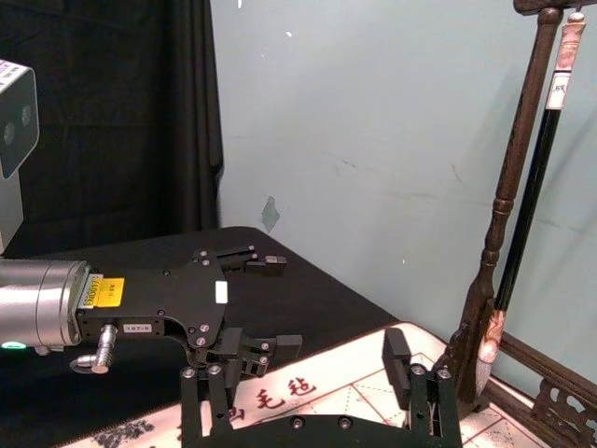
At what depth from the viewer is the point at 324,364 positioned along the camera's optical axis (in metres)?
0.384

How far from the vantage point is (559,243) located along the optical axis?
320 millimetres

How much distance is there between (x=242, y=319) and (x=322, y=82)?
0.360 meters

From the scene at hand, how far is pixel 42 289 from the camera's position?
223 mm

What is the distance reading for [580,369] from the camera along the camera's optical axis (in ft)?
1.034

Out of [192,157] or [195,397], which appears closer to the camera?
[195,397]

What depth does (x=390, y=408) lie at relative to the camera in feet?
1.092

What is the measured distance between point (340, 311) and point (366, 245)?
0.101 m

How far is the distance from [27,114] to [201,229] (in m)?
0.717

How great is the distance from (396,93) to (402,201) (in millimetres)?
131

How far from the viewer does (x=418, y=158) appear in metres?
0.432

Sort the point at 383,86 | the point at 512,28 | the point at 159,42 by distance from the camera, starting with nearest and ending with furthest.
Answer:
the point at 512,28, the point at 383,86, the point at 159,42

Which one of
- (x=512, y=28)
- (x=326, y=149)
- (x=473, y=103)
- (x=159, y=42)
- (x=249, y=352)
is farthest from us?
(x=159, y=42)

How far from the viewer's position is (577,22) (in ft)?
0.634

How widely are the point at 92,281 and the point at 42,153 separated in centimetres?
59.4

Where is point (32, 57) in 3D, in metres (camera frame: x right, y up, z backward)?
(-0.470, 0.297, -0.647)

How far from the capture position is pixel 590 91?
28.9 centimetres

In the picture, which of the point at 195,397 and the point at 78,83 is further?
the point at 78,83

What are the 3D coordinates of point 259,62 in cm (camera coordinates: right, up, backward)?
(-6.8, 30.0, -67.8)

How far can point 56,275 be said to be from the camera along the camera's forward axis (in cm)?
22.9

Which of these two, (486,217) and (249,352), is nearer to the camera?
(249,352)

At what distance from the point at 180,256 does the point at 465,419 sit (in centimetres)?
46.8

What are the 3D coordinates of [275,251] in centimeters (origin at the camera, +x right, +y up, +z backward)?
(-3.7, -4.9, -65.8)
